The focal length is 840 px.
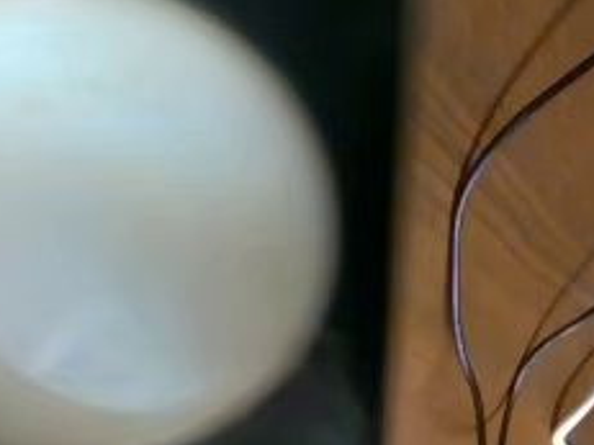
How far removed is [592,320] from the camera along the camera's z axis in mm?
557

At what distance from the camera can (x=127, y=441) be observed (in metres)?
0.09

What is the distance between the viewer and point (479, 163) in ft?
1.28

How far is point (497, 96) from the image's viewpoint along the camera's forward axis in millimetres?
374

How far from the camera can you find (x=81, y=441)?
92 millimetres

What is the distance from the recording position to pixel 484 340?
1.620ft

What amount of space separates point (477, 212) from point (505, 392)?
180 mm

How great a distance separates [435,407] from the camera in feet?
1.66

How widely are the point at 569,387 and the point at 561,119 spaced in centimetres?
25.7

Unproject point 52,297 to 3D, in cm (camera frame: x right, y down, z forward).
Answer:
(-2.6, 0.8, 8.5)

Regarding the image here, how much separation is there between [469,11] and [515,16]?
0.089ft

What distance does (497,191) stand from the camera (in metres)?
0.41

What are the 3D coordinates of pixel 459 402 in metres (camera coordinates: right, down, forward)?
(0.096, 0.109, 0.521)

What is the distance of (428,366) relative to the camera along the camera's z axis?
472mm

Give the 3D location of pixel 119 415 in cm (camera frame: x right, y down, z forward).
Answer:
(-2.0, 2.2, 9.2)
